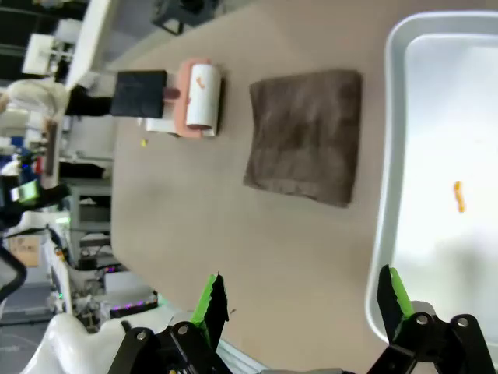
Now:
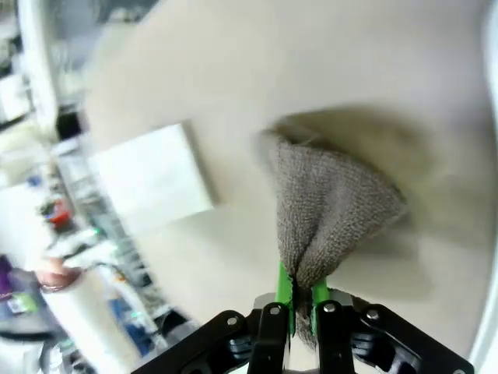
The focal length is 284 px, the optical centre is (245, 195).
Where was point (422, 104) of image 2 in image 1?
[356, 66]
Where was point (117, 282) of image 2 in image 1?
[55, 256]
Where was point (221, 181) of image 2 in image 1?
[229, 112]
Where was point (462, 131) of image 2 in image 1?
[374, 79]
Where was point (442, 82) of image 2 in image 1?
[367, 57]
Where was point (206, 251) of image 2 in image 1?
[189, 176]
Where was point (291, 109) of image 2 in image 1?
[291, 68]
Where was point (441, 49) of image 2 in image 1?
[370, 44]
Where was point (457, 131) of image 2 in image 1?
[371, 79]
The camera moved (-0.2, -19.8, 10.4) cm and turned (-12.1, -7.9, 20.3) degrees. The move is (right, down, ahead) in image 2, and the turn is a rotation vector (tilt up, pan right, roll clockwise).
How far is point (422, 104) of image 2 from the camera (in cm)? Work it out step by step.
Match in image 1: (356, 66)
Lens distortion: too large to triangulate
Depth by eye ≈ 13.1 cm
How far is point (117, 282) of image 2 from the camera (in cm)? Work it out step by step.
Match in image 1: (55, 256)
Lens distortion: too large to triangulate
Depth by eye ≈ 214.0 cm
